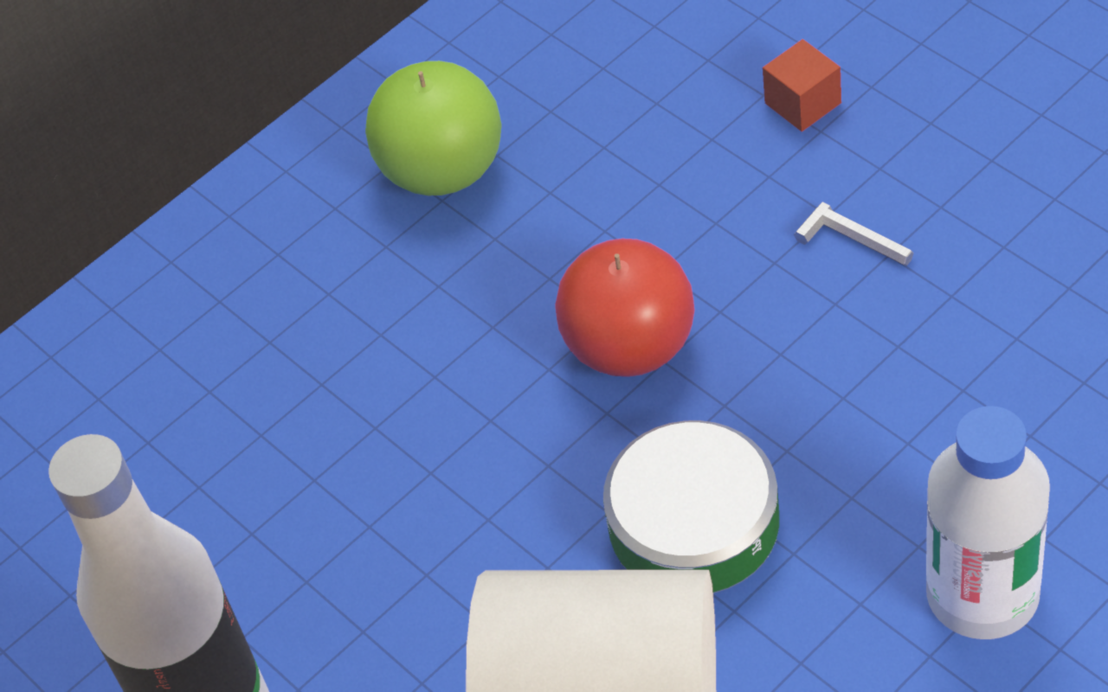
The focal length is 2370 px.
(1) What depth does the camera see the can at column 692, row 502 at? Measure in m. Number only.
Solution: 1.15
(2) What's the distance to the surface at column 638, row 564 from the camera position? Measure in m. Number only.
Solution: 1.14
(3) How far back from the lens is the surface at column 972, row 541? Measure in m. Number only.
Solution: 1.05
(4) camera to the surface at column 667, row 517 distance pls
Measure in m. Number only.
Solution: 1.14
